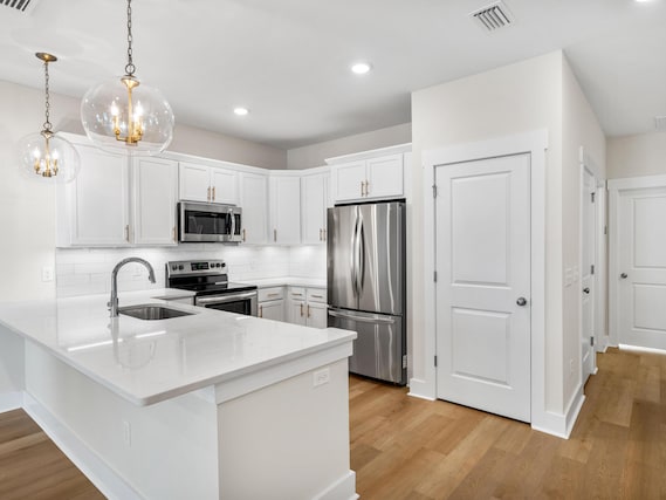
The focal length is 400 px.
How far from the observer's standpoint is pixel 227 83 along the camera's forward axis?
3.41m

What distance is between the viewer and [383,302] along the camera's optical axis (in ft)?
12.6

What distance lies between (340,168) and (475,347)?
231 cm

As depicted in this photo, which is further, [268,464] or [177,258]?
[177,258]

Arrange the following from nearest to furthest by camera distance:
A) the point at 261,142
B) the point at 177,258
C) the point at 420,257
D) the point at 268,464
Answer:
the point at 268,464
the point at 420,257
the point at 177,258
the point at 261,142

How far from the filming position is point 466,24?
2474 millimetres

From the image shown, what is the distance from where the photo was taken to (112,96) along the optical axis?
194 cm

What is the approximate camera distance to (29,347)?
3.33 m

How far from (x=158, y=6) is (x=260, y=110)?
1.85m

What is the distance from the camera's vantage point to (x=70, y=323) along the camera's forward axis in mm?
2354

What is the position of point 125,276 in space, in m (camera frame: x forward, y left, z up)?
(4.03, 2.06, -0.27)

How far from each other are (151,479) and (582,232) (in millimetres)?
3586

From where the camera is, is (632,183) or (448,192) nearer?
(448,192)

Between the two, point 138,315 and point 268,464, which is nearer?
point 268,464

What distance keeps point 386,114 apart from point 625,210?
3.41 meters

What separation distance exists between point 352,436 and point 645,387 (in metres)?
2.99

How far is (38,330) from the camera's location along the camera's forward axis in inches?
86.0

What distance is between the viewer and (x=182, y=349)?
70.5 inches

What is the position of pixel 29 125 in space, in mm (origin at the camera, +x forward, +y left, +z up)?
(3441, 2567, 1052)

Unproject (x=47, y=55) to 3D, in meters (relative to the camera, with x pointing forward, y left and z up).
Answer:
(2.87, 2.02, 1.37)

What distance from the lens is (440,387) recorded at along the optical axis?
3440 mm

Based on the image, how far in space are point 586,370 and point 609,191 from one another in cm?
253

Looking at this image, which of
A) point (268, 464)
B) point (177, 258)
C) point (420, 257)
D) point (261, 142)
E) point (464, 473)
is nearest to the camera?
point (268, 464)
